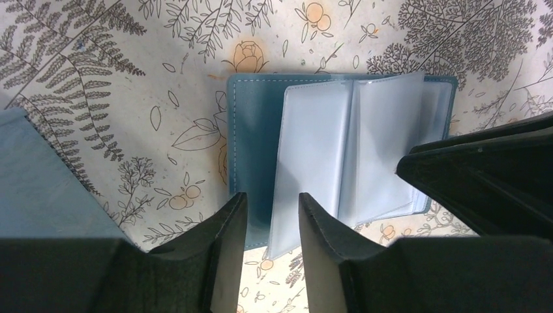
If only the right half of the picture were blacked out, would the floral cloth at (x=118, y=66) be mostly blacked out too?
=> No.
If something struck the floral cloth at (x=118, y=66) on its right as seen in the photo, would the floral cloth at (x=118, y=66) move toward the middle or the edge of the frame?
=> The edge.
